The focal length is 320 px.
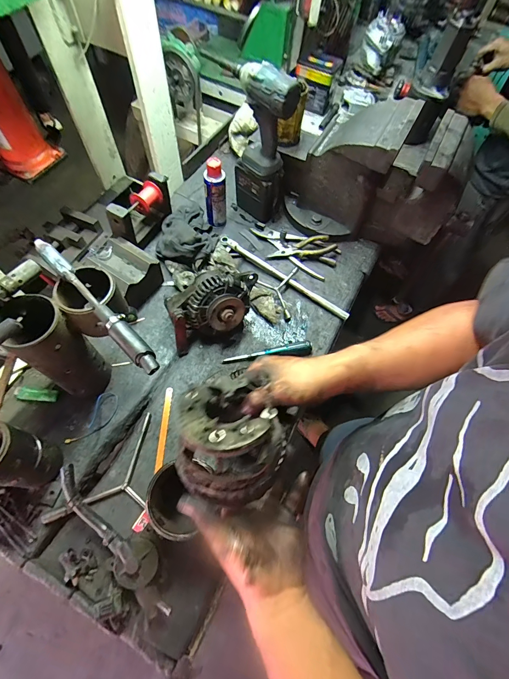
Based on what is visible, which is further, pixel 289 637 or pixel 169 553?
pixel 169 553

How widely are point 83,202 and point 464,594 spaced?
7.016 feet

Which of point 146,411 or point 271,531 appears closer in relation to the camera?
point 271,531

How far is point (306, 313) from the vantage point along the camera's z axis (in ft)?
2.490

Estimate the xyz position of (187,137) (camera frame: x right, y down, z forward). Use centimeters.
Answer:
(-24.7, -74.2, 116.3)

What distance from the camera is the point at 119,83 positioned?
148.2 cm

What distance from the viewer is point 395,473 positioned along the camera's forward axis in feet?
1.005

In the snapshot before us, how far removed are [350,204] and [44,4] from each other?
86.5 cm

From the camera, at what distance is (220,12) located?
1.295 metres

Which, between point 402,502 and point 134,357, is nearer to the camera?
point 402,502

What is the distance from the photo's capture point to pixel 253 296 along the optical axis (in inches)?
29.05

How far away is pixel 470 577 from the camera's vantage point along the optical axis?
0.642 ft

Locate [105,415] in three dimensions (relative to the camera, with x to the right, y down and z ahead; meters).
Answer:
(-0.284, 0.144, 0.602)

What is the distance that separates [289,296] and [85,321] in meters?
0.453

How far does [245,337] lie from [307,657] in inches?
20.77

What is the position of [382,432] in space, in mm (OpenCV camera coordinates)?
(152, 110, 375)

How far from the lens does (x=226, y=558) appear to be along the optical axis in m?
0.315

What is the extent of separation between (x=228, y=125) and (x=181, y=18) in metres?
0.884

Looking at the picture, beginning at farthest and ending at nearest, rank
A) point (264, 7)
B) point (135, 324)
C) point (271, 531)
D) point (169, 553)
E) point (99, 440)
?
point (264, 7), point (135, 324), point (99, 440), point (169, 553), point (271, 531)

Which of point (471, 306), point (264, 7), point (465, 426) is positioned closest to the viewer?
point (465, 426)

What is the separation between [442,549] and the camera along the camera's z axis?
0.726 feet

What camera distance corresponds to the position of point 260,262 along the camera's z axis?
2.612 feet

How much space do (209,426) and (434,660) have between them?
0.224 meters
